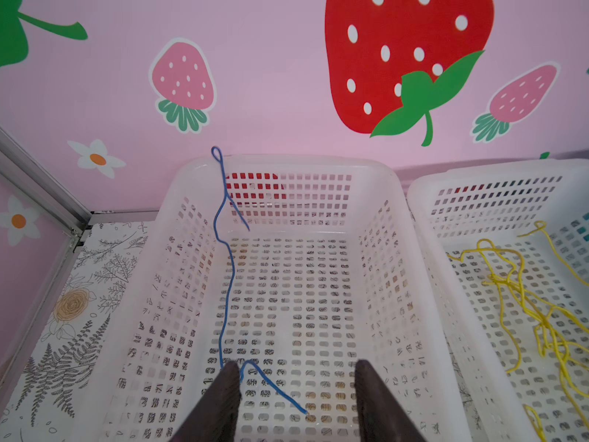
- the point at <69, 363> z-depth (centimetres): 28.1
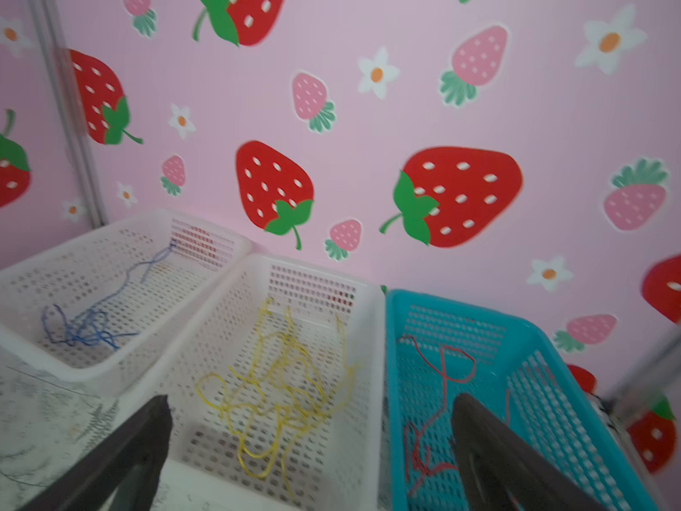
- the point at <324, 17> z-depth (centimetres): 42.1
